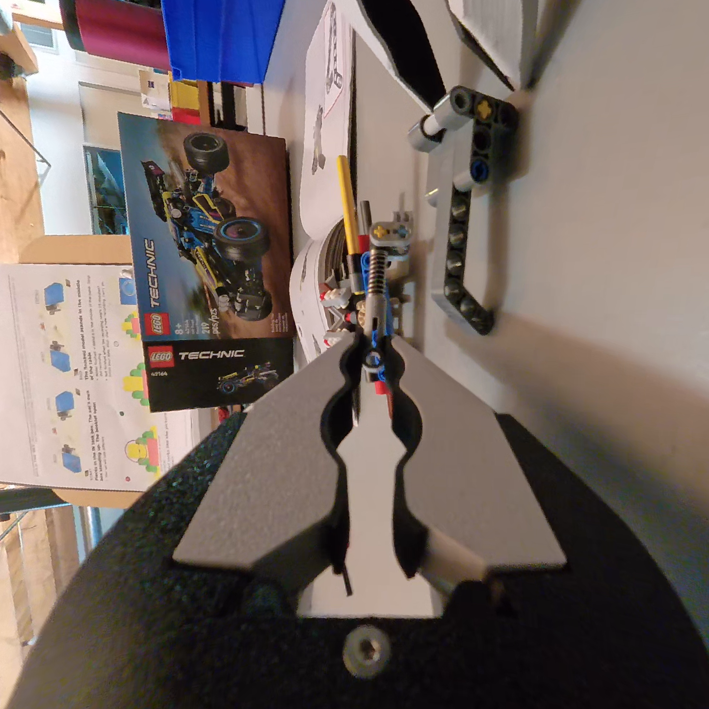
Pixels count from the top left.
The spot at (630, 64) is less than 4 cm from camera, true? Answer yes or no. no
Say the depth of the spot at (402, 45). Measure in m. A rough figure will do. 0.13 m
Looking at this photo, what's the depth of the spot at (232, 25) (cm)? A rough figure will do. 41 cm
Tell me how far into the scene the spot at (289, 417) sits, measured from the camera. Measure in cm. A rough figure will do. 10 cm
